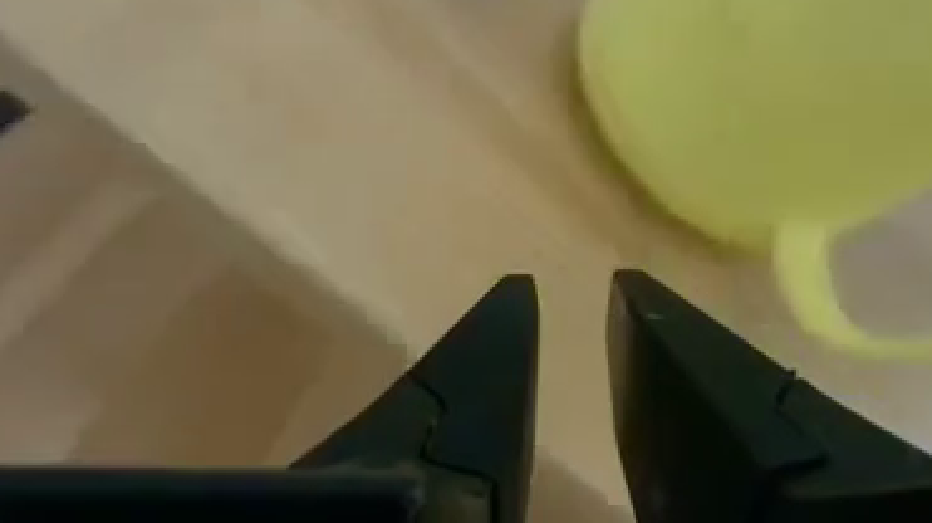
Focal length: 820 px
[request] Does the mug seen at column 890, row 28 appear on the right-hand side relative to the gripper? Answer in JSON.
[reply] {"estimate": true}
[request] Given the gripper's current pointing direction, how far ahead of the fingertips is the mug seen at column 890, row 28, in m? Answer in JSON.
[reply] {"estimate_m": 0.03}
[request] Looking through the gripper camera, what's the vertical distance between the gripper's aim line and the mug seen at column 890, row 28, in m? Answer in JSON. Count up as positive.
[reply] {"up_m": 0.03}
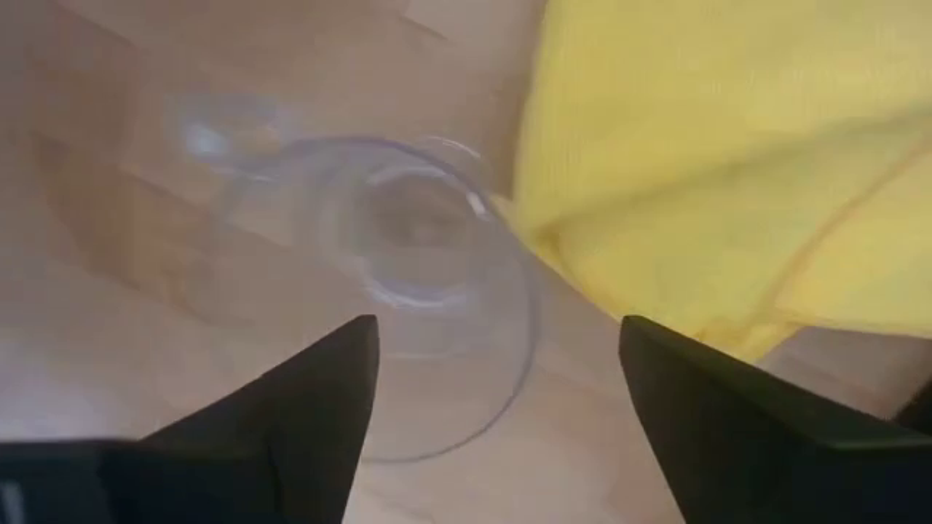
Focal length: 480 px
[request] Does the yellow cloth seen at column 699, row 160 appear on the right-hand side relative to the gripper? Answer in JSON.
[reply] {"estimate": true}
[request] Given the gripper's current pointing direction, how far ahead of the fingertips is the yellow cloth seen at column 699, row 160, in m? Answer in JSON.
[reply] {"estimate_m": 0.06}
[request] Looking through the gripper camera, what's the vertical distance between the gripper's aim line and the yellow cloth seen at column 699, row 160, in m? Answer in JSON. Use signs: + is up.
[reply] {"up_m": 0.03}
